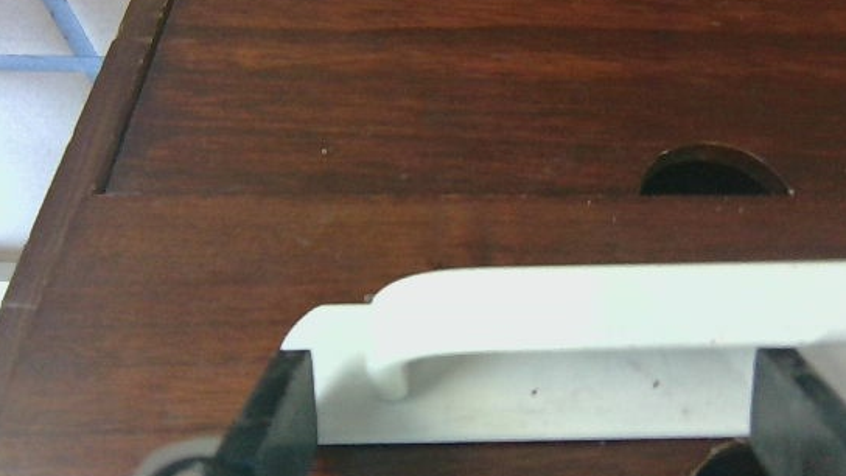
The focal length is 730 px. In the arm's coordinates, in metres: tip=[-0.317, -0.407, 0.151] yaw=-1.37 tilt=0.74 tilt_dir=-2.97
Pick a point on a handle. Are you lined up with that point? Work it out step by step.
Handle: pixel (765, 304)
Where the gripper would land if lowered vertically: (530, 351)
Error right in the picture ≈ 0.044 m
Error up in the picture ≈ 0.024 m
Picture right, in the arm's axes = (cos(yaw), sin(yaw)) = (cos(-1.37), sin(-1.37)) = (0.199, -0.980)
Picture up, in the arm's axes = (-sin(yaw), cos(yaw)) = (0.980, 0.199)
Move = error right × picture right + error up × picture up = 0.044 × (0.199, -0.980) + 0.024 × (0.980, 0.199) = (0.032, -0.038) m
Target = tip + move = (-0.317, -0.407) + (0.032, -0.038) = (-0.285, -0.445) m
Distance to move = √(0.032² + (-0.038)²) = 0.050 m
Lined up (within 0.02 m)? 0.050 ≥ 0.02, so no
